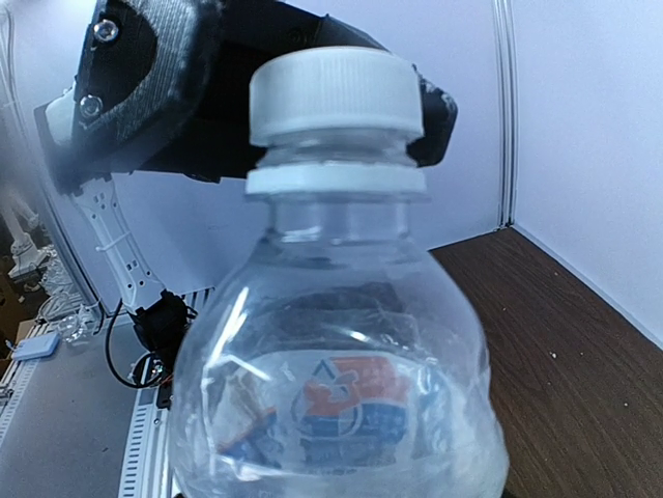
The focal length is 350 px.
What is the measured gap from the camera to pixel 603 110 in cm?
44.2

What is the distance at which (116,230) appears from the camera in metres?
0.410

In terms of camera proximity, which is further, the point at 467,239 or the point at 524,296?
the point at 467,239

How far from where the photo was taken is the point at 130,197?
60.5cm

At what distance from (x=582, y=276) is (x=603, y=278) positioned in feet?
0.156

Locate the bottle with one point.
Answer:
(342, 394)

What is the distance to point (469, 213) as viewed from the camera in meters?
0.791

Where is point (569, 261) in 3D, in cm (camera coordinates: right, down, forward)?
(48.3, 3.1, 62.0)

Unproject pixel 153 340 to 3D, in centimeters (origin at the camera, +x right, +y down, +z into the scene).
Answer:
(-26.9, 13.8, 45.9)

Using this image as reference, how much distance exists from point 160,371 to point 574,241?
2.683 feet

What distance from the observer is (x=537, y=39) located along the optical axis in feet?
1.751

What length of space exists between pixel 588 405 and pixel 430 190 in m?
0.528

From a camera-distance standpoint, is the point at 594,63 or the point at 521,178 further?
the point at 521,178

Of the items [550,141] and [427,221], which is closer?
[550,141]

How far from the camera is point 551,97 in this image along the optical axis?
0.555 metres

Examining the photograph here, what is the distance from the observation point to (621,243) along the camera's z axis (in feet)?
1.548

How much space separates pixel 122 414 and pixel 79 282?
0.345 meters

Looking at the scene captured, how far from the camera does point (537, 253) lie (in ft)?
2.155
